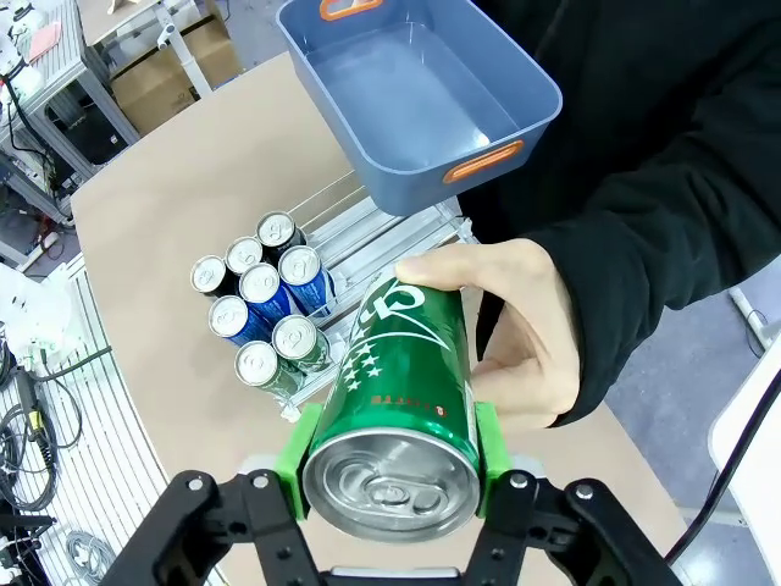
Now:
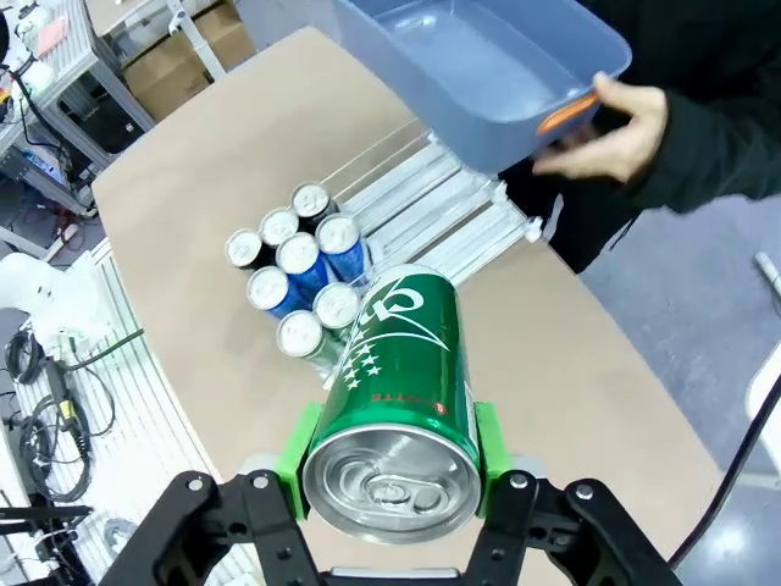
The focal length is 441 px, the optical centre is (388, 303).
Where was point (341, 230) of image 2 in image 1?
[303, 261]
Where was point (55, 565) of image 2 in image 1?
[17, 572]
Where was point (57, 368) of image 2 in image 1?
[28, 378]
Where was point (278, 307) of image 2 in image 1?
[238, 335]
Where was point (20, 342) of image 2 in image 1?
out of view
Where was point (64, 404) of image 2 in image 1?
[32, 414]
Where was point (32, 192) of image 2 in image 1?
[15, 197]
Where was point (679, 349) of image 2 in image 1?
[649, 384]
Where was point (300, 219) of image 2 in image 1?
[265, 248]
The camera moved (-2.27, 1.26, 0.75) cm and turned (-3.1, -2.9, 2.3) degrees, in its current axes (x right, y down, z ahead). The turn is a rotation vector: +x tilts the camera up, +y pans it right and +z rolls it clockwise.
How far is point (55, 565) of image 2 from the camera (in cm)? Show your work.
Match in image 1: (17, 572)
Lens distortion: too large to triangulate
Depth ≈ 65.9 cm
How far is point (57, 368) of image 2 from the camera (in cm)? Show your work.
Match in image 1: (28, 378)
Lens distortion: too large to triangulate
Depth ≈ 77.5 cm
